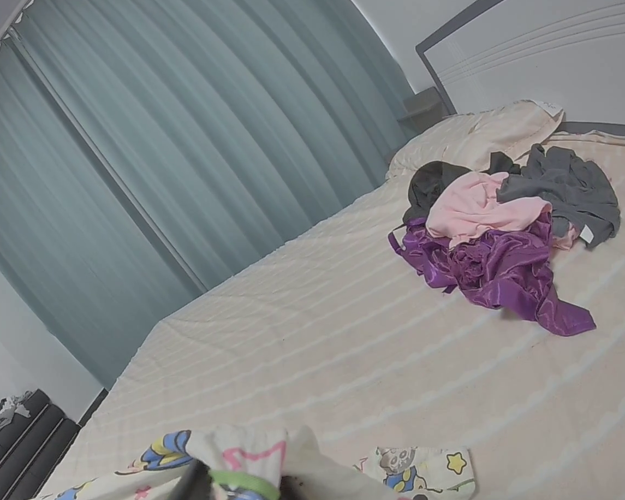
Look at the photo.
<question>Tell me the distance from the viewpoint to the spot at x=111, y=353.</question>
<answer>6.0 feet</answer>
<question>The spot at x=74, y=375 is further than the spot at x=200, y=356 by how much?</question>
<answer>3.1 feet</answer>
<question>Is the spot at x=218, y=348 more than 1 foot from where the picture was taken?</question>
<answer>yep</answer>
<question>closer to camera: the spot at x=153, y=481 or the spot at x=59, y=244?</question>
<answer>the spot at x=153, y=481</answer>
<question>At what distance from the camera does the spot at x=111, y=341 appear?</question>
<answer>5.9 feet</answer>
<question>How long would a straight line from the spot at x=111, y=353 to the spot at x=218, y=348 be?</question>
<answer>5.9 feet</answer>
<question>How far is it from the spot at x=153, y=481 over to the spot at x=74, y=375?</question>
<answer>9.1 feet</answer>
